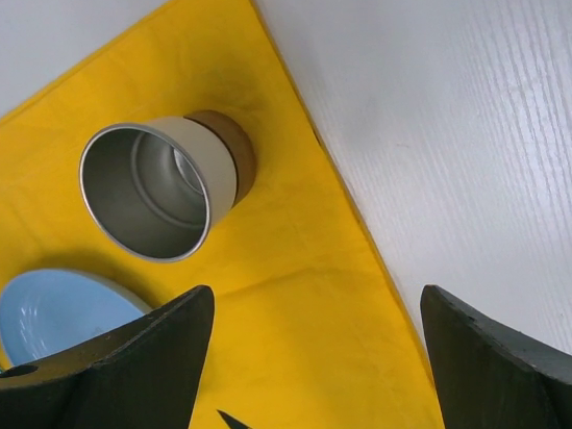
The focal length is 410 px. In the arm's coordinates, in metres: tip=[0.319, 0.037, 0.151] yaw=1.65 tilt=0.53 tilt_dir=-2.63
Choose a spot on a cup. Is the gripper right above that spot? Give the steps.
Cup: at (147, 191)
Going straight down, the gripper lands at: (367, 188)
Offset right in the image ≈ -0.139 m
Offset up in the image ≈ 0.000 m
Image right, in the arm's axes = (cos(yaw), sin(yaw)) = (cos(1.65), sin(1.65)) = (-0.079, 0.997)
Image up, in the arm's axes = (-sin(yaw), cos(yaw)) = (-0.997, -0.079)
Move = offset right · image right + offset up · image up = -0.139 · (-0.079, 0.997) + 0.000 · (-0.997, -0.079) = (0.011, -0.139) m
Goal = tip + move = (0.319, 0.037) + (0.011, -0.139) = (0.330, -0.102) m
Length of the move = √(0.011² + (-0.139)²) = 0.139 m
Lined up (within 0.02 m)? 0.139 ≥ 0.02, so no
